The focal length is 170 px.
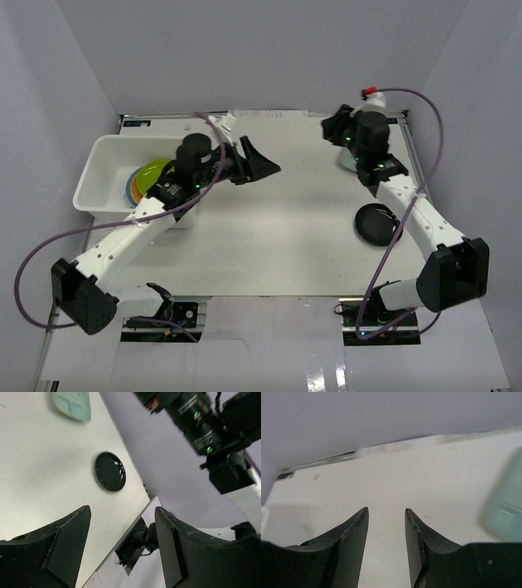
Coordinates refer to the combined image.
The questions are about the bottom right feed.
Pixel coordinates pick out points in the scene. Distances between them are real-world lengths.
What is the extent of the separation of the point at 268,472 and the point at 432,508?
759mm

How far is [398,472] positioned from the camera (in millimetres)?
532

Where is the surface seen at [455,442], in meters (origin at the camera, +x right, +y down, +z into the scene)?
(0.185, -0.135, 0.497)

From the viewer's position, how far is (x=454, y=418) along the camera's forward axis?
478 mm

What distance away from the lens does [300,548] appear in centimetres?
6.4

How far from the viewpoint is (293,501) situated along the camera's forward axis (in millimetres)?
683

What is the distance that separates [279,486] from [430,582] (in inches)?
34.85

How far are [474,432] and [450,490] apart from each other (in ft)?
0.667

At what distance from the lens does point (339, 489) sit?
60.6 cm

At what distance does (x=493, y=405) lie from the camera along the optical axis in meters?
0.422

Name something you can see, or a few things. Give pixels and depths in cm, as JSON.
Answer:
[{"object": "pale mint plate", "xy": [514, 503], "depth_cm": 35.2}]

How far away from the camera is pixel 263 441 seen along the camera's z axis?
2.364 ft

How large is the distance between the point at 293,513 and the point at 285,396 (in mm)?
392

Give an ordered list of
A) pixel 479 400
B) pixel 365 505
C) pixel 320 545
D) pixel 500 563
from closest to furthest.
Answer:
pixel 500 563 → pixel 320 545 → pixel 479 400 → pixel 365 505

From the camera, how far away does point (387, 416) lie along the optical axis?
511 millimetres

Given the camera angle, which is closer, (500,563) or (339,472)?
(500,563)

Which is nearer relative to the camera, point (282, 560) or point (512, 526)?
point (282, 560)
